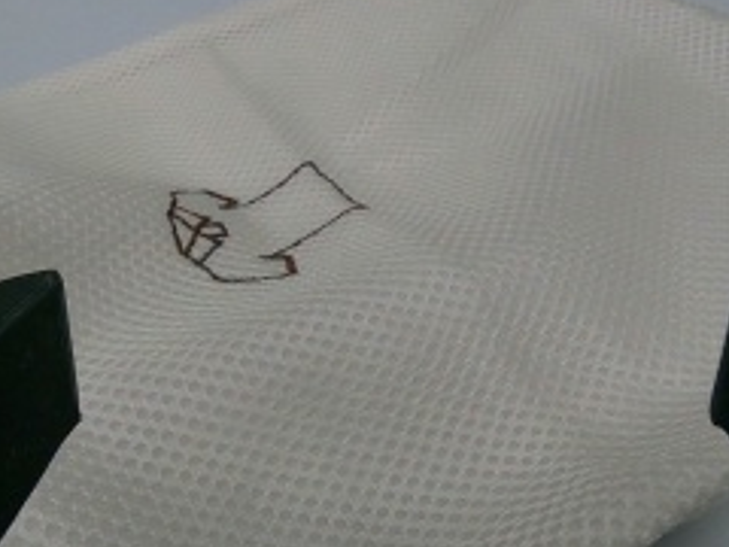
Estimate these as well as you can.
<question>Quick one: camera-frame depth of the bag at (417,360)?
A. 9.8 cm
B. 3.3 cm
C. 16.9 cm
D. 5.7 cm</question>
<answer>C</answer>
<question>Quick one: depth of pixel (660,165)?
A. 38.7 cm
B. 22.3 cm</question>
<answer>B</answer>
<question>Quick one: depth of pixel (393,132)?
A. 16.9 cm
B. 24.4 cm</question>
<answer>B</answer>
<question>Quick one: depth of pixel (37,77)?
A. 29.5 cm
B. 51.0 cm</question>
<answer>A</answer>
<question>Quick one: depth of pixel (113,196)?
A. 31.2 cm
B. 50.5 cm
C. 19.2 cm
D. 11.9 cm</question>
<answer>C</answer>
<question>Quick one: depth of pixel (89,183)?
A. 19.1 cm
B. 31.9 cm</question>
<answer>A</answer>
